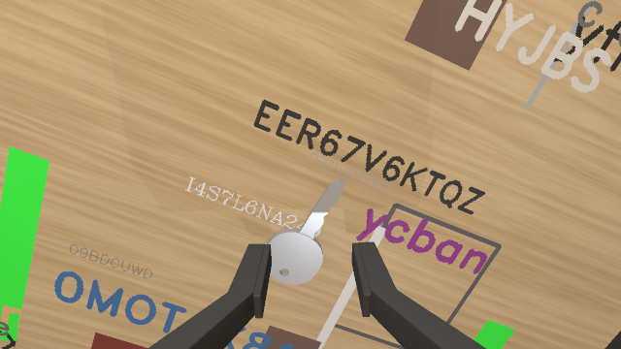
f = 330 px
The spot at pixel (181, 276) and the key near (302, 242) sit about 6cm from each other.
The direct distance between the spot at pixel (151, 142) and the spot at pixel (401, 267) works out to 12cm.
In this image, the depth of the key near (302, 242) is roughly 14cm.
In camera coordinates, the spot at pixel (151, 142) has a depth of 13cm.
From where the picture was taken, the spot at pixel (277, 174) is about 14cm away.
Looking through the camera, the spot at pixel (401, 267) is about 15cm away.
